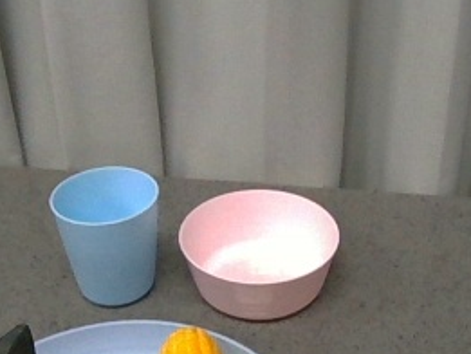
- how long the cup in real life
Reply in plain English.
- The actual length of the cup is close to 103 mm.
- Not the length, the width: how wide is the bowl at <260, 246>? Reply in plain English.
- Side to side, the width of the bowl at <260, 246> is about 114 mm.
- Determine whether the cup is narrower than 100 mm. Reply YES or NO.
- YES
